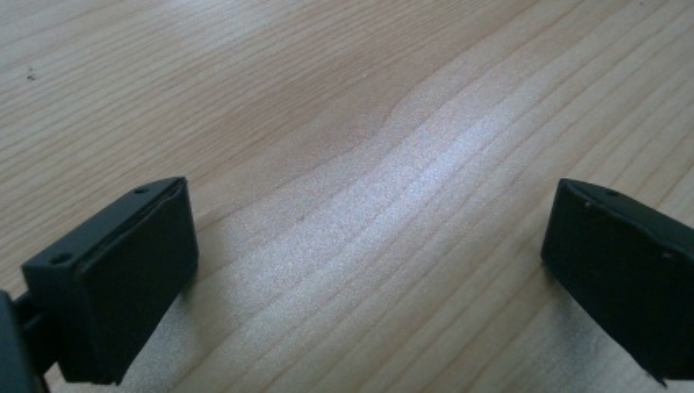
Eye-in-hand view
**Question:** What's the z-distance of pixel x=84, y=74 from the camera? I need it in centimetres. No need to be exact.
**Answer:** 12

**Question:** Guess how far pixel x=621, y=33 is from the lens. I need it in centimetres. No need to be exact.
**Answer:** 13

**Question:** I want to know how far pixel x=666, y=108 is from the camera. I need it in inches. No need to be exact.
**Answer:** 5

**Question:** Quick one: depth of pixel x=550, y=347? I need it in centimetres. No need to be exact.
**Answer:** 9

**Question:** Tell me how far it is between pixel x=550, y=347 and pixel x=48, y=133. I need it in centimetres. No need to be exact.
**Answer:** 16

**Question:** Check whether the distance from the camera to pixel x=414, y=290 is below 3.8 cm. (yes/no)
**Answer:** no

